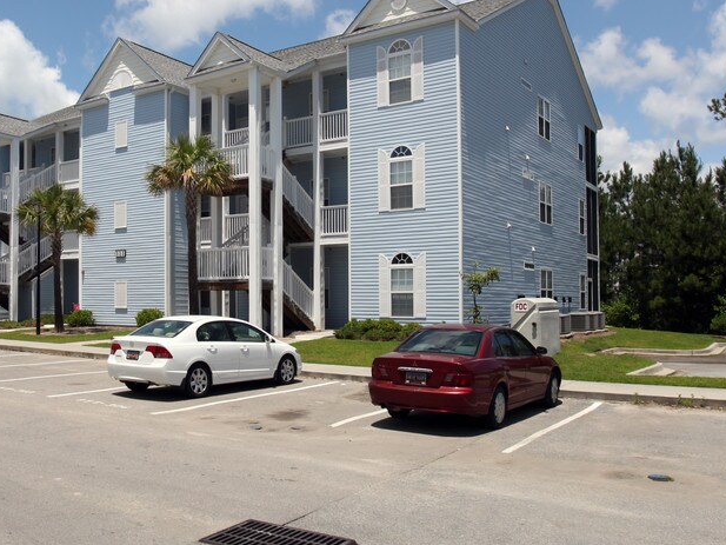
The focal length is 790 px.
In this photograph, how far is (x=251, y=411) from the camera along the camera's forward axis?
509 inches

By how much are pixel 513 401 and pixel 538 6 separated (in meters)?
23.3

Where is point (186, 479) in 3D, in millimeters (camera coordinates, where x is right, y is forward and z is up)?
(-1793, 8003, -2091)

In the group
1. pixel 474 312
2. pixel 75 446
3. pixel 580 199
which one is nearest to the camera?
pixel 75 446

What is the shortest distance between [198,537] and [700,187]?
40625mm

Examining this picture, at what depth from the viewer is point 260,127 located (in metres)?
27.5

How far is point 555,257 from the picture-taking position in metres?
33.2

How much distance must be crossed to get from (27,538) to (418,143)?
21.4m

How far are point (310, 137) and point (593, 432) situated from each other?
19594mm

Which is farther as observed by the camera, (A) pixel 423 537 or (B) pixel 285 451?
(B) pixel 285 451

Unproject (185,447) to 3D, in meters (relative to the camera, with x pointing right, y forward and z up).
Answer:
(-2.18, 9.65, -2.14)

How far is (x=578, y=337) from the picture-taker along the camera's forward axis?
31.2m

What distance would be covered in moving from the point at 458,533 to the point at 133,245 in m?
27.4

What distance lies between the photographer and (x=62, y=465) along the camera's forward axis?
8.45m

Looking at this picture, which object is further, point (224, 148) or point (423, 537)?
point (224, 148)

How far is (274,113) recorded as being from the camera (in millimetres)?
28093

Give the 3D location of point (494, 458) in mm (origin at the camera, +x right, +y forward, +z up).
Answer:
(1526, 9628, -2168)

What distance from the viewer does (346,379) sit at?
17298mm

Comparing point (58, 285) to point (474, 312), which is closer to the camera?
point (474, 312)

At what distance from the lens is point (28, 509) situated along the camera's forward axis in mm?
6714

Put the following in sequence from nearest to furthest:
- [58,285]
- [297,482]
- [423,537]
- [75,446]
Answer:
[423,537]
[297,482]
[75,446]
[58,285]

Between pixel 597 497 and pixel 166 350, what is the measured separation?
8241 mm

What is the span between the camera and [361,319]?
26.6m
